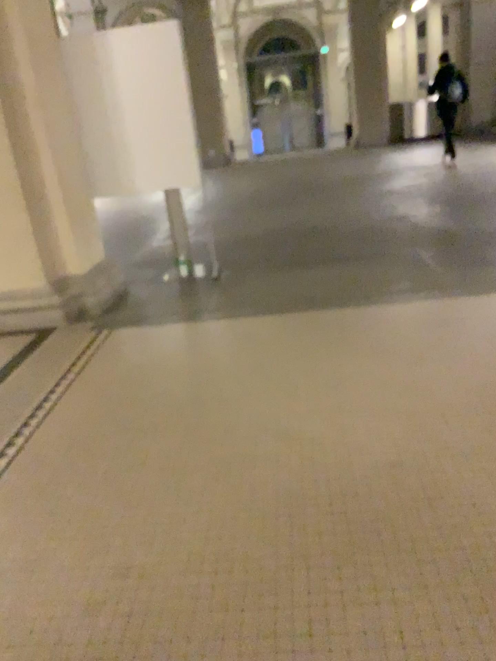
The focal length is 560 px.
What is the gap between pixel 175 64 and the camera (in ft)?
13.9

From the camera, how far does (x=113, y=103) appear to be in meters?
4.37

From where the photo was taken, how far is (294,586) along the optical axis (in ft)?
4.95

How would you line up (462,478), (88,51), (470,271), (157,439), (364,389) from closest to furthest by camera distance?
(462,478)
(157,439)
(364,389)
(470,271)
(88,51)

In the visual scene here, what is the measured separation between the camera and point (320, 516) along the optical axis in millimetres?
1751

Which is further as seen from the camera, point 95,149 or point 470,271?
point 95,149

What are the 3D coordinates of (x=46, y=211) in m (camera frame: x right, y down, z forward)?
(-1.40, -0.78, 3.88)

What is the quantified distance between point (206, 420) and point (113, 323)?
5.32ft

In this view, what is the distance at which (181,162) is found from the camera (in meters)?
4.48

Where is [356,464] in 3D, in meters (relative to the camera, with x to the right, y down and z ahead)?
(0.39, 0.50, 1.97)

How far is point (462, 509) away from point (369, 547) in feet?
1.09

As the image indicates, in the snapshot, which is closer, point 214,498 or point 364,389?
point 214,498

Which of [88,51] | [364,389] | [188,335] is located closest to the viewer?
[364,389]

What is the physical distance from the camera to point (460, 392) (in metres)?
2.36

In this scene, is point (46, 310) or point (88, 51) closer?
point (46, 310)

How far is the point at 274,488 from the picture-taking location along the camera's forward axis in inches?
75.2

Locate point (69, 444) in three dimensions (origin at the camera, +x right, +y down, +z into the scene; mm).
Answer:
(-741, 506, 2330)

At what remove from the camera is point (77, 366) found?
3.08 meters

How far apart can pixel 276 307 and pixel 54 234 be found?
1.68 meters

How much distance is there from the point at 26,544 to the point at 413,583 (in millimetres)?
1196

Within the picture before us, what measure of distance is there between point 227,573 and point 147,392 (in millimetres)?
1244

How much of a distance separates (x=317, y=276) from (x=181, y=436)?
7.34 feet

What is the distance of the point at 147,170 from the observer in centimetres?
451
